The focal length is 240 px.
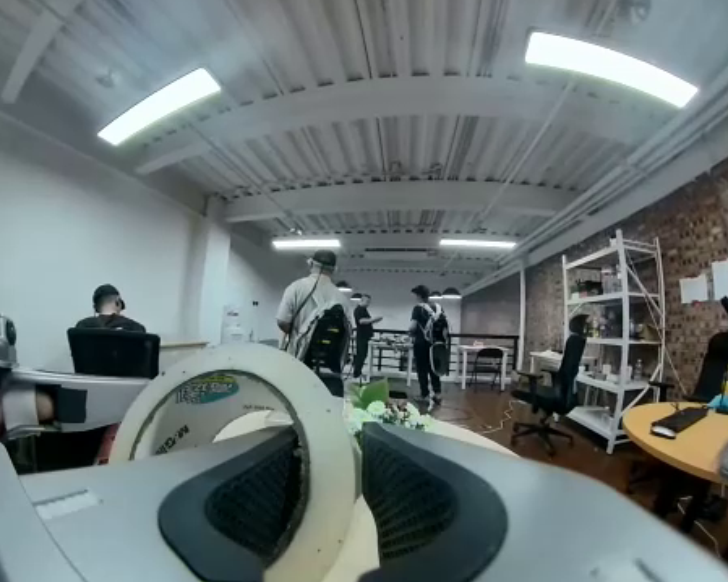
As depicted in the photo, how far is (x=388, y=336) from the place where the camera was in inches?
188.18

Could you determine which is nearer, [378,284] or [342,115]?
[342,115]

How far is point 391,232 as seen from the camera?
5005 millimetres

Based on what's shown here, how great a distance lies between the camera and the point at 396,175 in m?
3.030

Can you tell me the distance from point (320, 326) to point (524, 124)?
259.4 cm

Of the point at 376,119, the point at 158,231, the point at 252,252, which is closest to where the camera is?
the point at 376,119

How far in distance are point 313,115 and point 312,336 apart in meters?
1.693

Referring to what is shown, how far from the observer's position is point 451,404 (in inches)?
123.74

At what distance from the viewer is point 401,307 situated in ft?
18.083

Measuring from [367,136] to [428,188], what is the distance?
1.109 m

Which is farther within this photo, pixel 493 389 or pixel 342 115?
pixel 493 389

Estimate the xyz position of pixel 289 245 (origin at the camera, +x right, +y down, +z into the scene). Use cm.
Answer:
(-128.8, -80.6, 410.4)

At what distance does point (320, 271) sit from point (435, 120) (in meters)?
1.834

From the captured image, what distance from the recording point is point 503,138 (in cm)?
216.5

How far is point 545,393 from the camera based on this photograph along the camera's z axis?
186.6 centimetres

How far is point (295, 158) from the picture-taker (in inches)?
104.45

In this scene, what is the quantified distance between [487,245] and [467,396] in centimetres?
232.1

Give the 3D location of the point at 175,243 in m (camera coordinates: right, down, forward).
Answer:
(-2.589, -0.697, 2.799)

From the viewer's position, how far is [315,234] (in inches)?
201.04

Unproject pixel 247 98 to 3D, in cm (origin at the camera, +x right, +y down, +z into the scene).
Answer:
(-97.3, -173.3, 170.7)

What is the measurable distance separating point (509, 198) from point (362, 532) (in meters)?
3.562

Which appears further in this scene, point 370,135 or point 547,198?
point 547,198

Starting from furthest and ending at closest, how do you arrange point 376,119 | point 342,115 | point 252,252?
point 252,252 > point 376,119 > point 342,115
